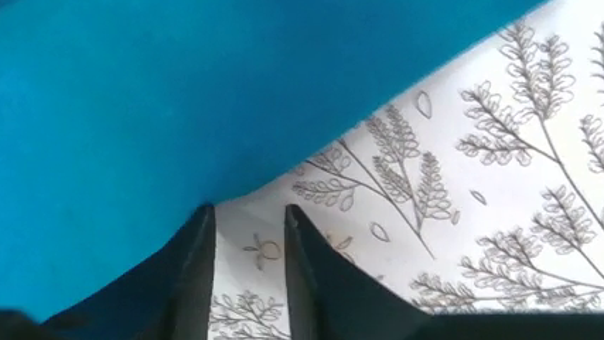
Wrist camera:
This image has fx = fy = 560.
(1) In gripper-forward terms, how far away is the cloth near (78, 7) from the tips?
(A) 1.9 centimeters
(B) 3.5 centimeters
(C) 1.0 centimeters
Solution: (B)
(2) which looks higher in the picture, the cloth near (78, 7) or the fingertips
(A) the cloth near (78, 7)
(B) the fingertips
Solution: (A)
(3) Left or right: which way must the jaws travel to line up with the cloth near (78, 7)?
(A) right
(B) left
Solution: (B)
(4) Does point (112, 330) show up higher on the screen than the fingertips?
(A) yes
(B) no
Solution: (B)
